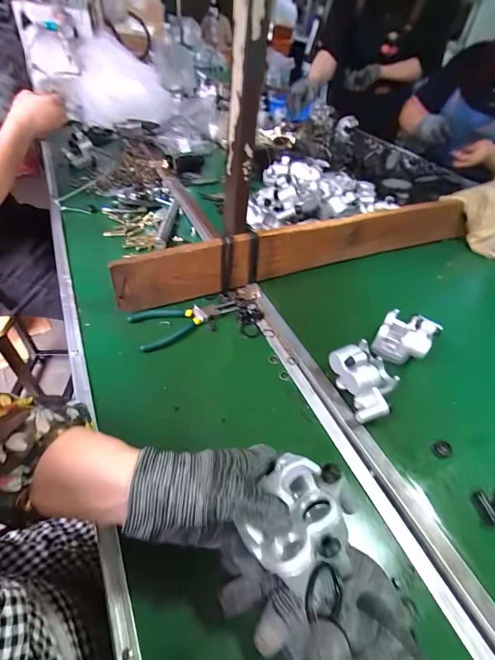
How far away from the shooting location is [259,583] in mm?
279

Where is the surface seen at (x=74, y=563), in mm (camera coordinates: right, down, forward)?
(-194, 262, 372)

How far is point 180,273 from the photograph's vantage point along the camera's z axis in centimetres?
49.6

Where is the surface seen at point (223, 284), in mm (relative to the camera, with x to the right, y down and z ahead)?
(-40, -75, 552)

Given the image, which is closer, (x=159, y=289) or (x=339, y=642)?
(x=339, y=642)

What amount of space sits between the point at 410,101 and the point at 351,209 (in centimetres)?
84.1

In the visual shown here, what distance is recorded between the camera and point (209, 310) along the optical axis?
1.711 ft

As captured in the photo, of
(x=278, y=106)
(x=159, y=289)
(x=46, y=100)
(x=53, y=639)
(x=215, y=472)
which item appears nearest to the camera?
(x=215, y=472)

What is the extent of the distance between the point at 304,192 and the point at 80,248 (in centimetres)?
43.6

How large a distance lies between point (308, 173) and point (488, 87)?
899 mm

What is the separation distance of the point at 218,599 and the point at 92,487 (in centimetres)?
15.9

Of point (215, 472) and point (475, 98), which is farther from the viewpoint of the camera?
point (475, 98)

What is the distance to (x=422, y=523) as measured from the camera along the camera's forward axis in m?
0.343

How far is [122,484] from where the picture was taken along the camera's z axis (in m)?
0.220

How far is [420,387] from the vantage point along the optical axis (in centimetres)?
45.9

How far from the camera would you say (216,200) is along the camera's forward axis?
0.805 metres

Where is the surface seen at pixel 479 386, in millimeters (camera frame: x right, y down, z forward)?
(339, 83, 485)

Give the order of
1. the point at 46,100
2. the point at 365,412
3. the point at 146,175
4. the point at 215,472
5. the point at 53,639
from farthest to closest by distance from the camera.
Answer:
the point at 146,175 > the point at 46,100 > the point at 365,412 > the point at 53,639 > the point at 215,472

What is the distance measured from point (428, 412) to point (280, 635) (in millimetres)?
307

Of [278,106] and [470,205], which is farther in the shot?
[278,106]

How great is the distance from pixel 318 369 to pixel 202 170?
73.4 cm

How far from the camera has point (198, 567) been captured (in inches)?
12.20

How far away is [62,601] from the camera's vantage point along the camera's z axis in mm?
310
